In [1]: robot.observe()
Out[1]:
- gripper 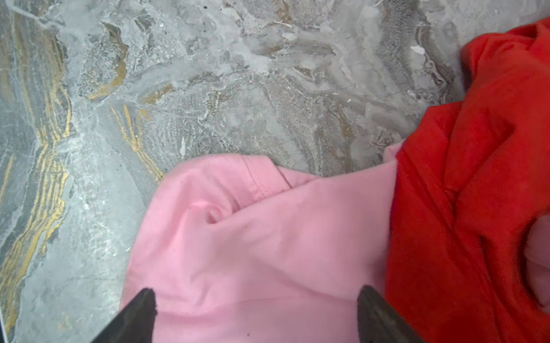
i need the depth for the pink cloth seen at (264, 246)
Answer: 0.169 metres
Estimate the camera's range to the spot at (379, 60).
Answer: 0.218 metres
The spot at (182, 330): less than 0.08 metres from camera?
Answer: no
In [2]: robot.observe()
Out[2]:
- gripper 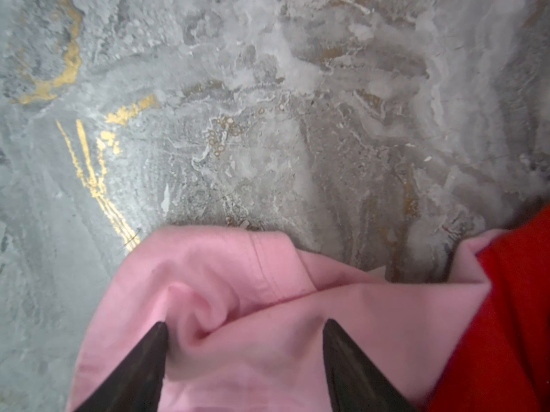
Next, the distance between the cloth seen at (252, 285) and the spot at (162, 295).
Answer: 0.039 metres
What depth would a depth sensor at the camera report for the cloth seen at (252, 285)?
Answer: 0.100 metres
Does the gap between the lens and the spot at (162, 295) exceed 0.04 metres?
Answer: yes
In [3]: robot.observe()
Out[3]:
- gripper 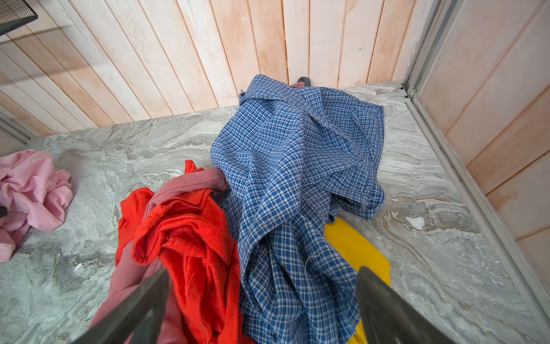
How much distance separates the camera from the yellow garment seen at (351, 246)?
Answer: 0.218 metres
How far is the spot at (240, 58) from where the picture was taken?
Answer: 0.448 metres
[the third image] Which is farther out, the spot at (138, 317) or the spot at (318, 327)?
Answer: the spot at (318, 327)
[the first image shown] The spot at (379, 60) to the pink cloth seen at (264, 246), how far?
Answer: 0.165 metres
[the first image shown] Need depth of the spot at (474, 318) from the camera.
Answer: 0.162 metres
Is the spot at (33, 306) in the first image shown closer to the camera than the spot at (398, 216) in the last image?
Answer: yes
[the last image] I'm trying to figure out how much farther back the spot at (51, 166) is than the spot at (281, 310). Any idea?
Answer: 0.296 metres
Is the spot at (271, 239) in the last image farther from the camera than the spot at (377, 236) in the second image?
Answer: yes
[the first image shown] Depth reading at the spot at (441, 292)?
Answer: 0.166 metres
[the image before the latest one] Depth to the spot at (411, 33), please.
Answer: 0.115 metres
